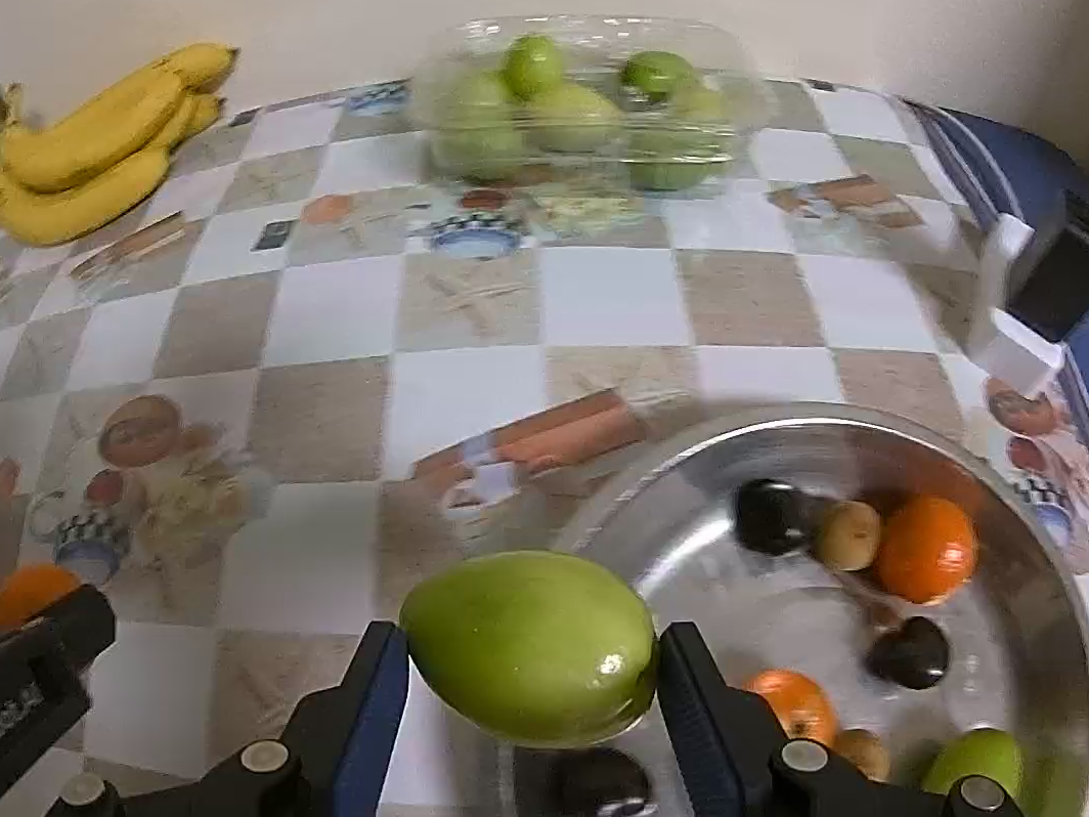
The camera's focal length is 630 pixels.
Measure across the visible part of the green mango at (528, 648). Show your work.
Actual span: about 3.8 cm
Edge pixels: (528, 550), (528, 748)
Span in the image = 748 - 550 = 198 px
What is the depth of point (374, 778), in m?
0.083
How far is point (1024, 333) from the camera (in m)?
0.235
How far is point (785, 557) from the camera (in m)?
0.226
